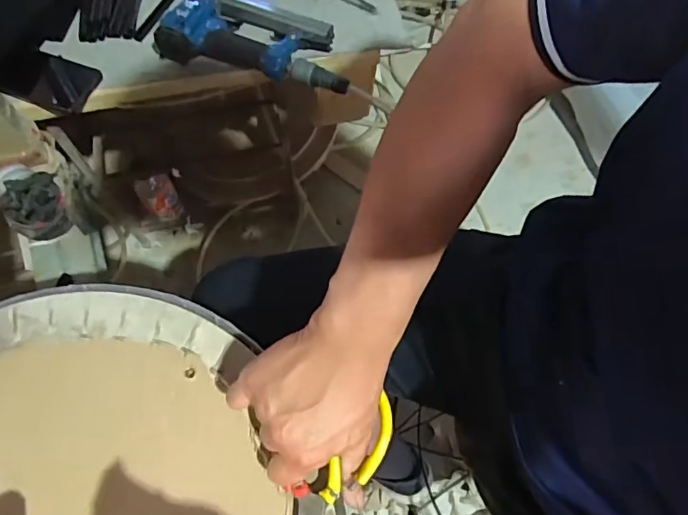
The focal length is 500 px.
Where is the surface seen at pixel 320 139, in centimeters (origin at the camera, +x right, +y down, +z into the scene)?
(-4.8, -22.8, 97.9)

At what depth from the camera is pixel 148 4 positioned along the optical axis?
726 mm

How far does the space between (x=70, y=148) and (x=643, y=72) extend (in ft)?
2.517

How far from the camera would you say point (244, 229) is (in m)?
1.084

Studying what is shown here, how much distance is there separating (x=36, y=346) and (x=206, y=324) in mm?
158

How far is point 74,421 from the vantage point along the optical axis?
428mm

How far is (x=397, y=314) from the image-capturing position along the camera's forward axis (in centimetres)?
35.9

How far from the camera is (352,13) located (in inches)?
28.29

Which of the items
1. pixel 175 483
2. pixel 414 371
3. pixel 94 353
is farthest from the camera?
pixel 414 371

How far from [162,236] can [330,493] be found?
2.774ft

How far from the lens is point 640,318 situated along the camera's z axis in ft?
1.071

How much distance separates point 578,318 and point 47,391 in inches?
17.40

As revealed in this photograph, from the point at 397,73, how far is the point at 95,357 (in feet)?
3.589

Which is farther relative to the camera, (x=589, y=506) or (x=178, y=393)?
(x=178, y=393)

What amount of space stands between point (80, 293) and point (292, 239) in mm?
688

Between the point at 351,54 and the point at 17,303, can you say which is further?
the point at 351,54

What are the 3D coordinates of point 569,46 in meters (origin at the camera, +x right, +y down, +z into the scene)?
(0.125, -0.118, 0.292)

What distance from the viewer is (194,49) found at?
653mm

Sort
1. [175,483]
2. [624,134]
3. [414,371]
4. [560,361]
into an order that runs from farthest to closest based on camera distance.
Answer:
[414,371] > [175,483] > [560,361] > [624,134]

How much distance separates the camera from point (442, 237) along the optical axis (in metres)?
0.358

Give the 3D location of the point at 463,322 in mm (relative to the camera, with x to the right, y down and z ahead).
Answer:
(112, 62, 488)

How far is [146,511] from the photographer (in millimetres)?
390

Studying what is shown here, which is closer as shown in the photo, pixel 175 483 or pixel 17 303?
pixel 175 483
